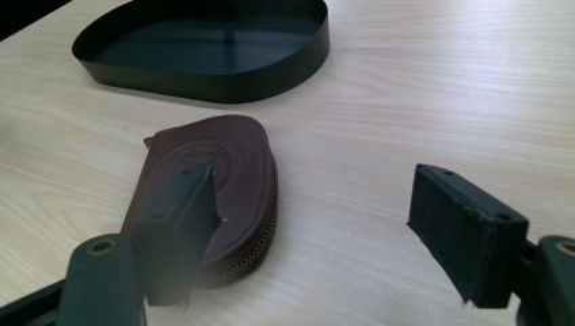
the pouch at pixel (232, 152) camera distance:
17.7 cm
pixel (44, 35) distance from lens:
44.9 cm
shallower of pixel (201, 68) and pixel (326, 139):
pixel (326, 139)
depth of pixel (149, 136):
24.4 cm
depth reading for pixel (411, 139):
19.2 cm
camera depth of pixel (16, 121):
30.1 cm
pixel (122, 106) depth estimate:
28.0 cm
